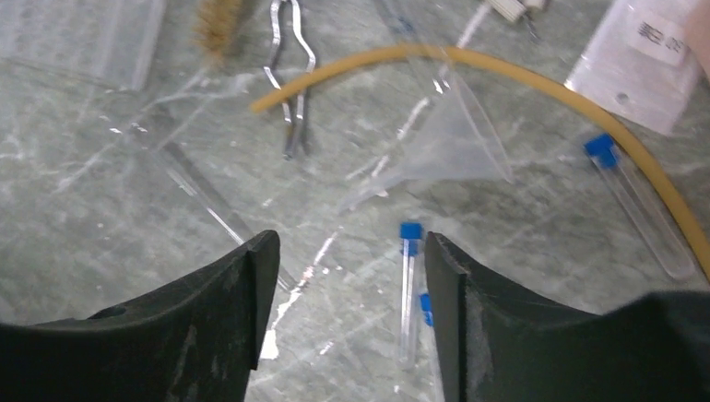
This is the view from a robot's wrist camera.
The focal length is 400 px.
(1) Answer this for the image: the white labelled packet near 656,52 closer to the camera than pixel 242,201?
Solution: Yep
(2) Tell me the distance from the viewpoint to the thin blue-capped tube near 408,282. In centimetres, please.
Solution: ~24 cm
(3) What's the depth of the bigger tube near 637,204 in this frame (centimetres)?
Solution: ~21 cm
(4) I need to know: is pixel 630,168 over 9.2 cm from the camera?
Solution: Yep
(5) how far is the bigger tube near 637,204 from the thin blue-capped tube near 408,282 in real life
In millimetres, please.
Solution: ~132 mm
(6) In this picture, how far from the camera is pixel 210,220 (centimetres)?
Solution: ~27 cm
